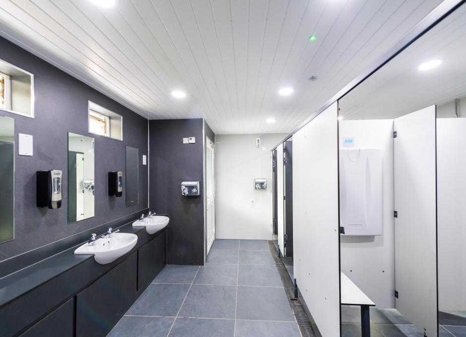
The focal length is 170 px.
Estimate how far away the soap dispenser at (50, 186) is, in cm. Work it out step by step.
Opposite edges: (50, 170), (50, 208)
Physical size ~ 33.1 cm
Size in pixels = 208 - 170 = 38 px
Depth = focal length * physical size / size in pixels = 170 * 33.1 / 38 = 148.1 cm
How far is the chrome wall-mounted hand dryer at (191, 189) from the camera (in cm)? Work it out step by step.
Opposite edges: (180, 188), (199, 188)
Physical size ~ 33.9 cm
Size in pixels = 199 - 180 = 19 px
Depth = focal length * physical size / size in pixels = 170 * 33.9 / 19 = 303.3 cm
